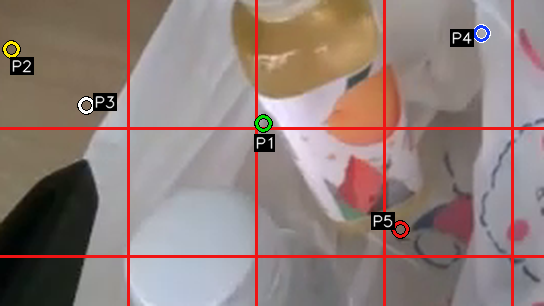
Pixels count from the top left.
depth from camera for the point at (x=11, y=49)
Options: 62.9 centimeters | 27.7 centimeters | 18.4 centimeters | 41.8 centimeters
62.9 centimeters
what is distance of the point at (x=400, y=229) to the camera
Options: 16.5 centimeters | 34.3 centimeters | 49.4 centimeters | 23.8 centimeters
34.3 centimeters
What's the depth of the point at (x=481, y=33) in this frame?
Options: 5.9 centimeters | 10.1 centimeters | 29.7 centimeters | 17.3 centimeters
29.7 centimeters
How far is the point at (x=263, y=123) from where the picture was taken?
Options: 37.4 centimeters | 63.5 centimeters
37.4 centimeters
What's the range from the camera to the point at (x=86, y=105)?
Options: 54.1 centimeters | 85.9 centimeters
54.1 centimeters
